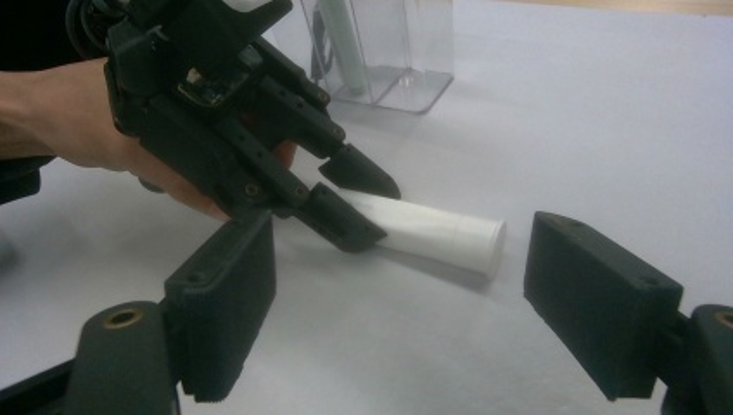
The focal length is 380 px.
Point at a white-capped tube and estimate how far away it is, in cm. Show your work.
Position in the image: (458, 239)
Endpoints: (414, 254), (423, 206)
Span in the image = sqrt((423 - 414)**2 + (254 - 206)**2) = 49 px
True span ~ 2.3 cm
Distance from the camera = focal length * true span / span in the image = 380 * 2.3 / 49 = 17.8 cm
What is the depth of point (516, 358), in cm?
14.9
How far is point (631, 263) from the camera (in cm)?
7.1
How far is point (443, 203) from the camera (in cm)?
21.2
